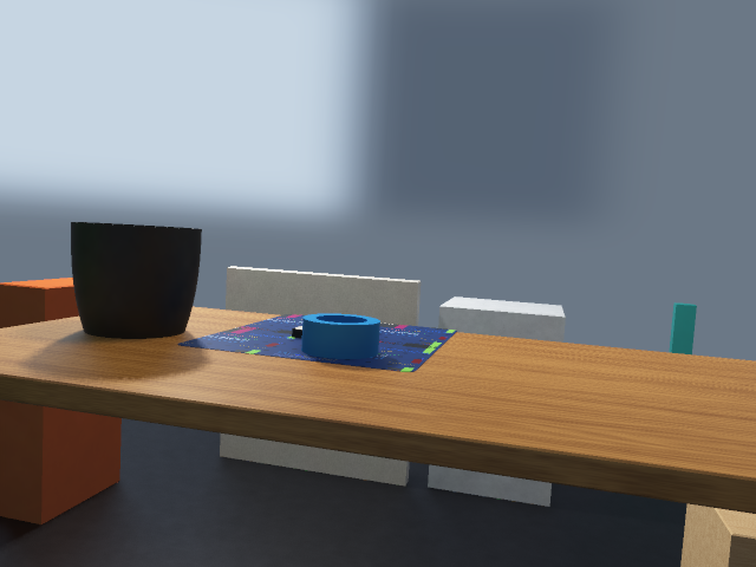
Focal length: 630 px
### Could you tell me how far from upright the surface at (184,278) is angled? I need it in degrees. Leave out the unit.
6

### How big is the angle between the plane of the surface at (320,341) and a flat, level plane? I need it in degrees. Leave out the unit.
90

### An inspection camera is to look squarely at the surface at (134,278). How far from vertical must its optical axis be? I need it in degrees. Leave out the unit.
85

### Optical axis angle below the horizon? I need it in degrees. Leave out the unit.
5

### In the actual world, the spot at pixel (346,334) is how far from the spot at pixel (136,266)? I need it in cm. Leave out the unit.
32

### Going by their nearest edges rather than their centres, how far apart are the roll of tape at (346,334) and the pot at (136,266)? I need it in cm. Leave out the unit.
19

